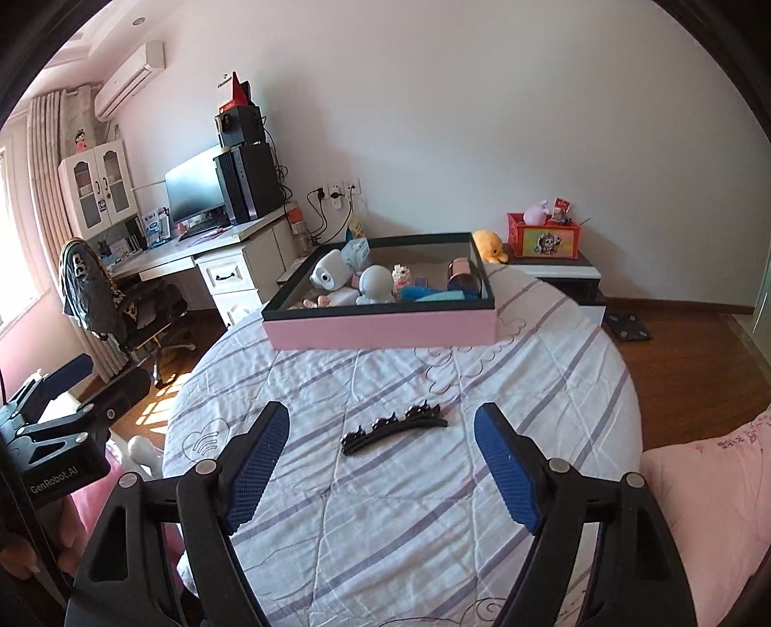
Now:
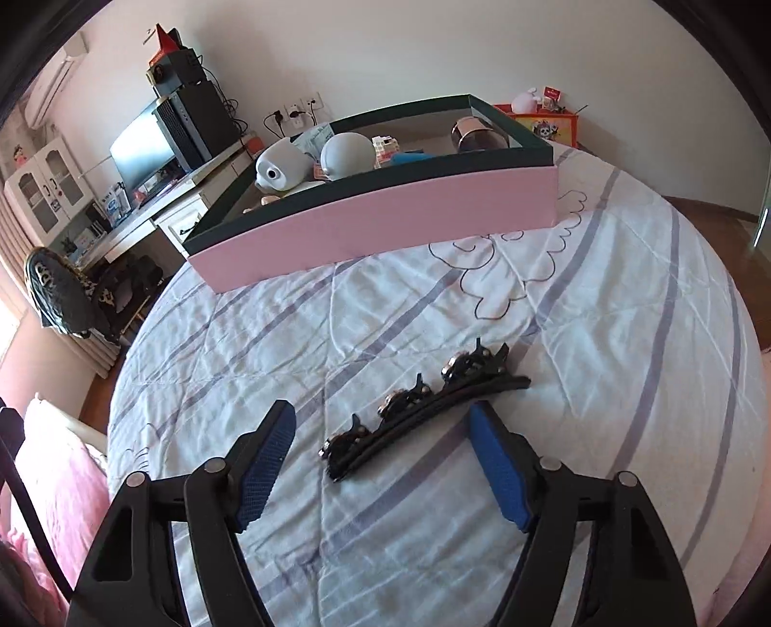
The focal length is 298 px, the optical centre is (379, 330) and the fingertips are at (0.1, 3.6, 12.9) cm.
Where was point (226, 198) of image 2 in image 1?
[288, 285]
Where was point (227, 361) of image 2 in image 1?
[285, 392]
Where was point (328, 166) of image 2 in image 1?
[363, 288]
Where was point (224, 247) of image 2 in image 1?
[289, 324]
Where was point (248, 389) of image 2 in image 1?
[300, 409]
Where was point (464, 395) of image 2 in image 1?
[415, 424]
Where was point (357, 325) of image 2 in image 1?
[366, 387]
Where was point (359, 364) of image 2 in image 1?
[365, 406]
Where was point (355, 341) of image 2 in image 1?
[364, 394]
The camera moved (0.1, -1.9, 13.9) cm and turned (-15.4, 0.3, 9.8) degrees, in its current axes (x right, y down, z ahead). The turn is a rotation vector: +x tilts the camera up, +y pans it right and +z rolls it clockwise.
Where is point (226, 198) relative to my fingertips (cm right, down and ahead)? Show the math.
Same point in image 1: (288, 285)
Lens distortion: too large to triangulate
Estimated depth ~ 25.3 cm
Right of the camera ~ -15.7 cm
Down from the camera ~ -13.4 cm
From the fingertips = (right, down, depth) - fingertips = (-15.7, -13.4, 25.3) - (0.1, 3.6, 12.9) = (-15.8, -17.0, 12.4) cm
Would closing now pinch that exact spot? no
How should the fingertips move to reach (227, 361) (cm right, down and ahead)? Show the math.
Same point in image 1: (285, 392)
Lens distortion: too large to triangulate
Estimated depth ~ 17.0 cm
Right of the camera ~ -9.6 cm
Down from the camera ~ 1.9 cm
From the fingertips = (right, down, depth) - fingertips = (-9.6, 1.9, 17.0) - (0.1, 3.6, 12.9) = (-9.7, -1.7, 4.1) cm
Would closing now pinch that exact spot? no
